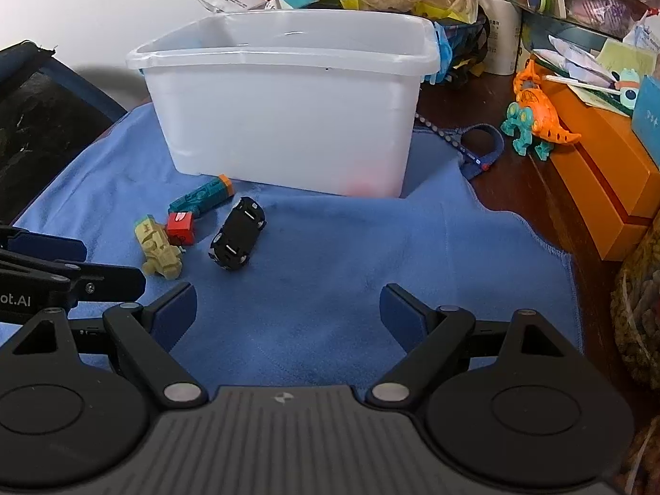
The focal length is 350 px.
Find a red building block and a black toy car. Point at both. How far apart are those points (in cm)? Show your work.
Red building block: pixel (180, 221), depth ≈ 29.2 cm
Black toy car: pixel (231, 247), depth ≈ 26.7 cm
Gap across the image ≈ 5.1 cm
Depth gap = 29.2 - 26.7 = 2.5 cm
Total distance = sqrt(gap across the image^2 + depth gap^2) = sqrt(5.1^2 + 2.5^2) = 5.7 cm
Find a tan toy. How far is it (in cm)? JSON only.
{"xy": [162, 258], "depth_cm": 26.4}
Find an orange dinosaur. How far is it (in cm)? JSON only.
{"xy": [532, 114], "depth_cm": 34.4}
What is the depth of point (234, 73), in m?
0.268
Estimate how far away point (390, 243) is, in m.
0.275
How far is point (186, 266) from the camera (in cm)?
27.7
